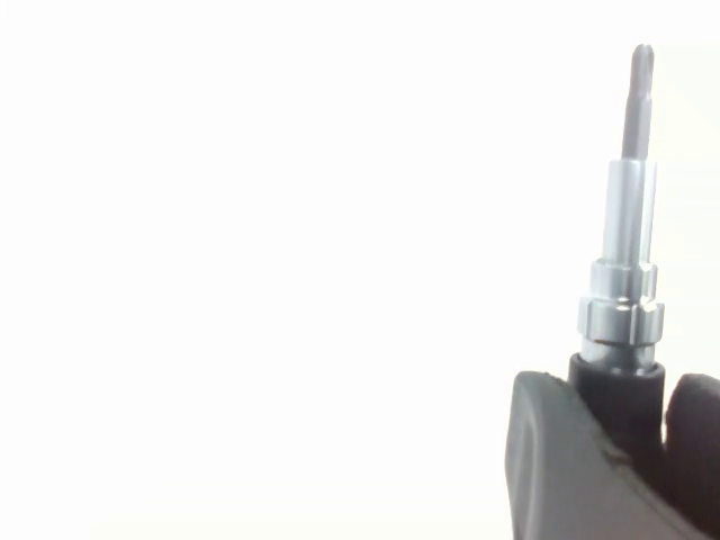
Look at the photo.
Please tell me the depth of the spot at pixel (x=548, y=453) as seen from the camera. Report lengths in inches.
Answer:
3.3in
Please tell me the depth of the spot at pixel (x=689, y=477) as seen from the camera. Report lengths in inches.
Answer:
4.0in
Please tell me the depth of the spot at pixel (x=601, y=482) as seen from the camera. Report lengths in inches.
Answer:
3.0in
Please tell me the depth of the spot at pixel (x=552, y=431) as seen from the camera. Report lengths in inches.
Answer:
3.5in
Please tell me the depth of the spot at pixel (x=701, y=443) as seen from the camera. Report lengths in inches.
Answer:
3.8in
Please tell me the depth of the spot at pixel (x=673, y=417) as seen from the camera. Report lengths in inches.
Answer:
4.2in
